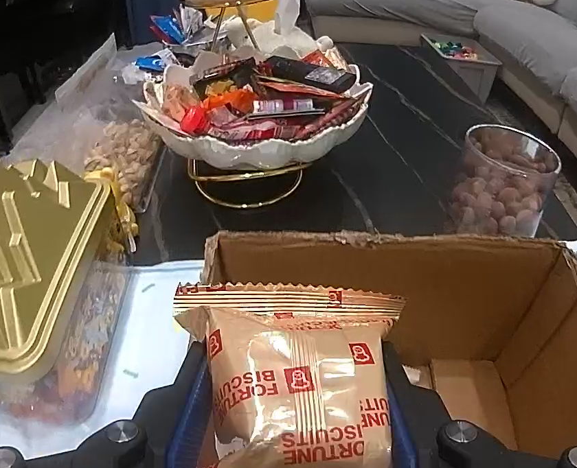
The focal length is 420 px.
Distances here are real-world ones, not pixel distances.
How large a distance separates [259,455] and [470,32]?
196.7 centimetres

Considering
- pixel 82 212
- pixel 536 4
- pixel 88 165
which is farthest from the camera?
pixel 536 4

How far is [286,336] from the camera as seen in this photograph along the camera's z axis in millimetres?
97

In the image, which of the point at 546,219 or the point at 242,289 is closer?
the point at 242,289

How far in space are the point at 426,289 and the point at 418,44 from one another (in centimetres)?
175.9

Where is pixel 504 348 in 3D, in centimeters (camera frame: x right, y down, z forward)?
(18.0, 9.4, 31.1)

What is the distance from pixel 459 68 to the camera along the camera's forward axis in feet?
4.865

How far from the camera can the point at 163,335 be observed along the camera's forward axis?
36.3 cm

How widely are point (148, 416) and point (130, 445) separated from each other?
0.011 meters

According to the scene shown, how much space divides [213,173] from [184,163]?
12.0cm

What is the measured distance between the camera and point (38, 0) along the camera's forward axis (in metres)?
1.311

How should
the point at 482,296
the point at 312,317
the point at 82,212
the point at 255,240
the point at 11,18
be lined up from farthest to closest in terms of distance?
the point at 11,18, the point at 82,212, the point at 482,296, the point at 255,240, the point at 312,317

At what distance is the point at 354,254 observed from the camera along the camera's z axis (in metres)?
0.246

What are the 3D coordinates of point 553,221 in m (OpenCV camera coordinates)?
(0.350, -0.019, 0.479)

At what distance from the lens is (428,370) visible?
1.068 ft

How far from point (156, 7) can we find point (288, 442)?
2623mm

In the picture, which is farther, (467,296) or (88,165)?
(88,165)

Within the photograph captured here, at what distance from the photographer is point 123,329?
1.202 feet

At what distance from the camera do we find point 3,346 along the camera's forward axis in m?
0.229

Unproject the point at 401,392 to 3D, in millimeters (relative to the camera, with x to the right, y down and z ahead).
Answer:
(25, 36, 88)

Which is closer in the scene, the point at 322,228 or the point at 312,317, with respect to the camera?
the point at 312,317

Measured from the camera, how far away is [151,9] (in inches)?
85.32

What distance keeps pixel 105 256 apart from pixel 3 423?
184 millimetres
